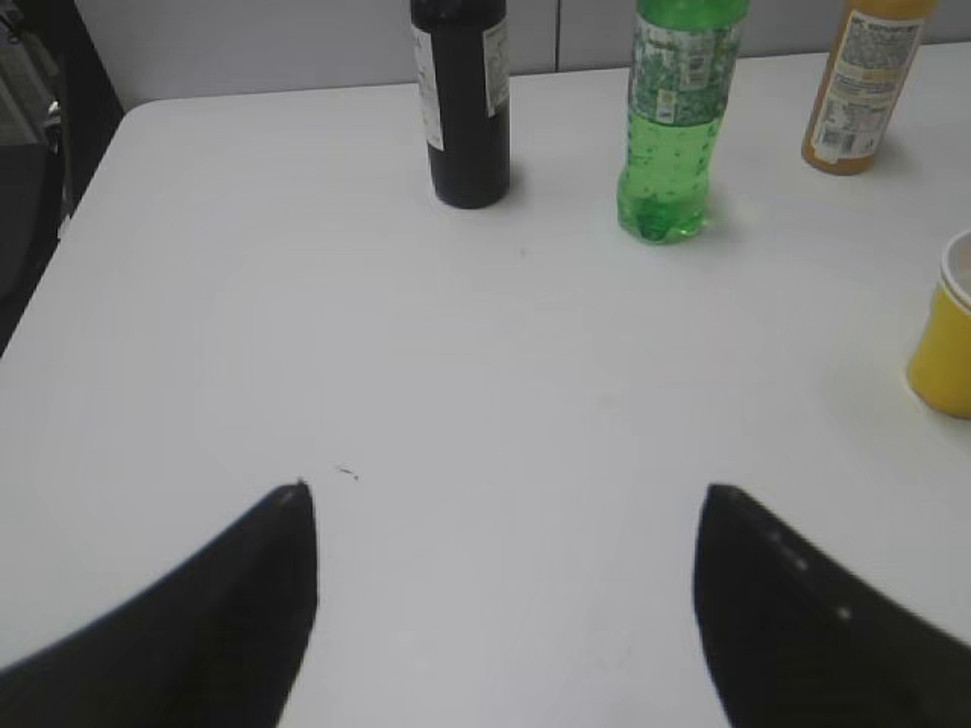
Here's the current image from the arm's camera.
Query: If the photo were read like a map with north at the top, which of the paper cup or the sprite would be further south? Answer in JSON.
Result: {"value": "the paper cup"}
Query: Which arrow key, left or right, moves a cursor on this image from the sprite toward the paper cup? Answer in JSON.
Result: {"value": "right"}
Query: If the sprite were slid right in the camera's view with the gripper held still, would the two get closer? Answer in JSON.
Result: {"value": "no"}
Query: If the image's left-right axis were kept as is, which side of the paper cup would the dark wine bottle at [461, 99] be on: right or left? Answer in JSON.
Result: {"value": "left"}
